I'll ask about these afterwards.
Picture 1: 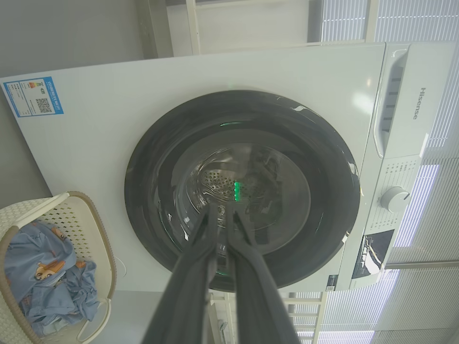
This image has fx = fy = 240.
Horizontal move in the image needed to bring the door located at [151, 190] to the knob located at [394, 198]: right.
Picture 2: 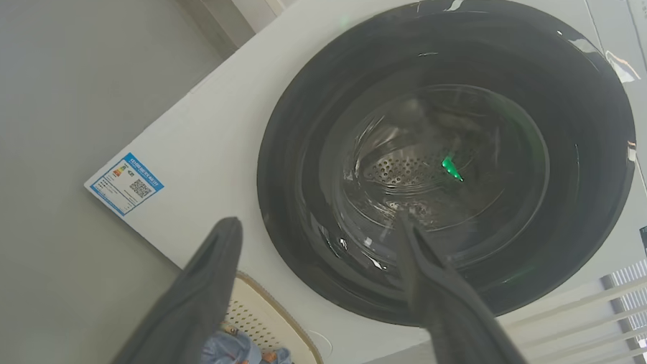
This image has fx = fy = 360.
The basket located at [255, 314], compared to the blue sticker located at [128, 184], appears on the right side in the image.
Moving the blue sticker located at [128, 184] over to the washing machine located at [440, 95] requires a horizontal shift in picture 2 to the right.
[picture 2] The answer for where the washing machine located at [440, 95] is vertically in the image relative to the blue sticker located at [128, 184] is up.
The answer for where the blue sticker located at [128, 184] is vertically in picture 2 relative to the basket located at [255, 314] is up.
